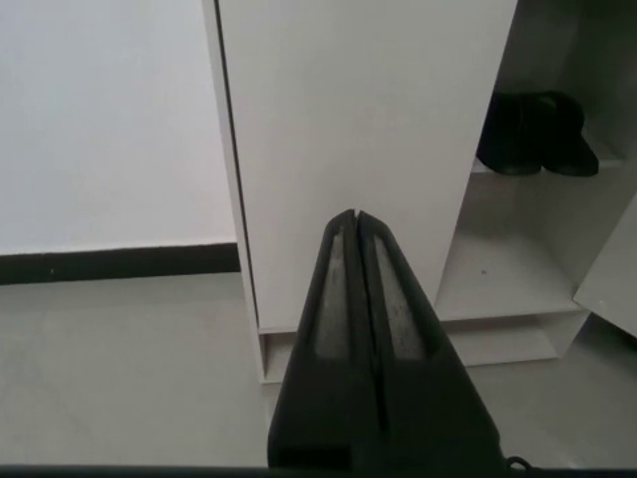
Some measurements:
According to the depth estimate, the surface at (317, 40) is 35.3 centimeters from the camera.
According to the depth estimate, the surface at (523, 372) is 74.2 centimeters from the camera.
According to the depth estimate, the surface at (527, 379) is 73.2 centimeters from the camera.
